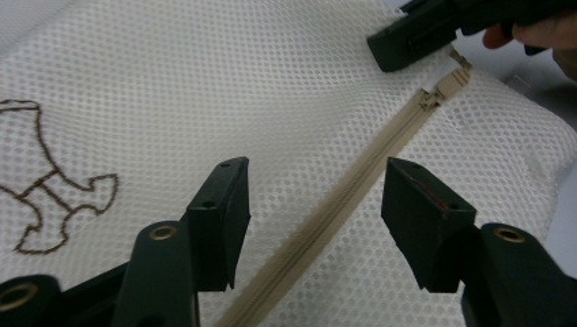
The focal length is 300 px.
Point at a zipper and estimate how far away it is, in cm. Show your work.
Position in the image: (281, 271)
Edges: (334, 187), (357, 206)
Span in pixels = √((357 − 334)² + (206 − 187)²) = 30 px
Actual span ≈ 1.4 cm
Depth = focal length × actual span ÷ span in pixels = 300 × 1.4 ÷ 30 = 14.0 cm
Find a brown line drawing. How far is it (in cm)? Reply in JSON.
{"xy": [22, 198], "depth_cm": 13.9}
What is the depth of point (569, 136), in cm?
15.1
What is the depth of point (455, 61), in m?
0.17
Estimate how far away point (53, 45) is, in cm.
16.5
